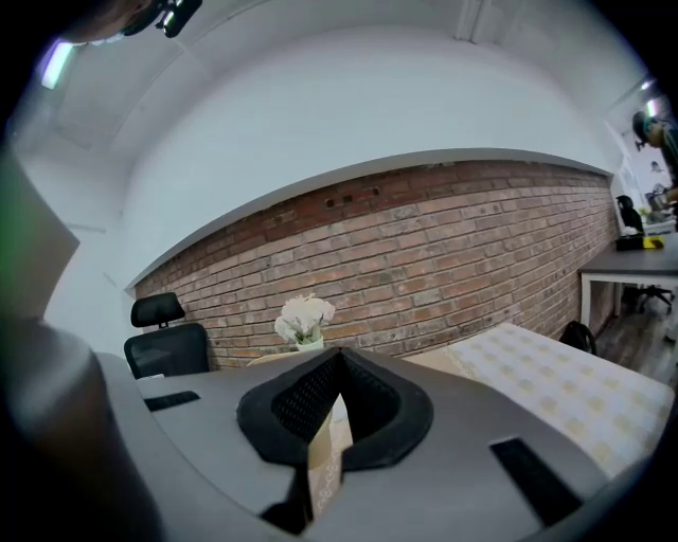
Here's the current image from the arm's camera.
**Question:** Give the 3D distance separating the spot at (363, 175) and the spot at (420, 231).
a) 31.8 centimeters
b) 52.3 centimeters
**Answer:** a)

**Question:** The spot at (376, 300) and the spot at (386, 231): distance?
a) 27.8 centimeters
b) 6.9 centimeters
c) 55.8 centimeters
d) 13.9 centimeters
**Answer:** a)

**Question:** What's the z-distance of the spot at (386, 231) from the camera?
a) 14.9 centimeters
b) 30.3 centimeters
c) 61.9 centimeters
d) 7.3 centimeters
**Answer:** c)

